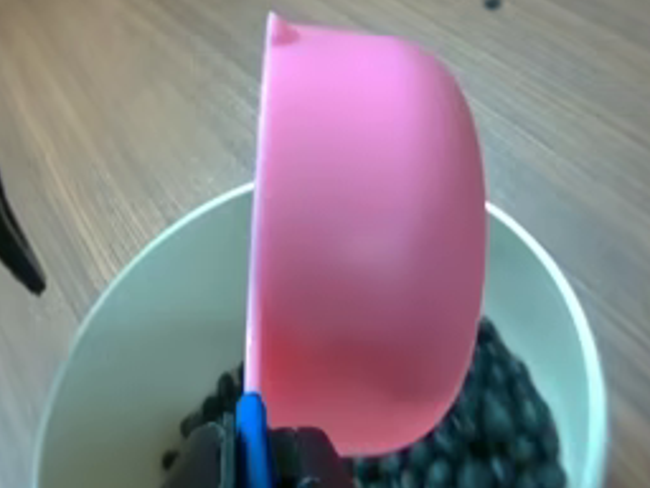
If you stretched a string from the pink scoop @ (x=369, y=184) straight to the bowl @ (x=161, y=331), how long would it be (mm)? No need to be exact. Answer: Estimated: 190 millimetres.
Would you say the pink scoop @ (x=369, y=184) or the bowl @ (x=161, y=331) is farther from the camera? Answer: I think the bowl.
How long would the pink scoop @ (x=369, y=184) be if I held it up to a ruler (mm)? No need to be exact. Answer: around 68 millimetres
